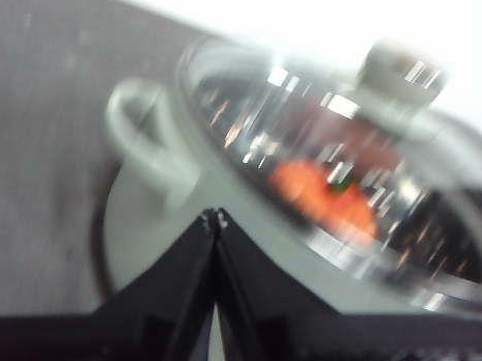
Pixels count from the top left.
<question>Nudging the lid located at (x=415, y=222) sideways with fingers on its left side in the camera's view: toward the gripper or away from the gripper?</question>
<answer>Away from the gripper.</answer>
<question>Does a push to the left in the image carry the pot handle located at (x=136, y=98) away from or toward the lid located at (x=415, y=222)?</question>
<answer>Away from.</answer>
<question>Which side of the photo is the pot handle located at (x=136, y=98) not on, left or right?</question>
<answer>Right.</answer>
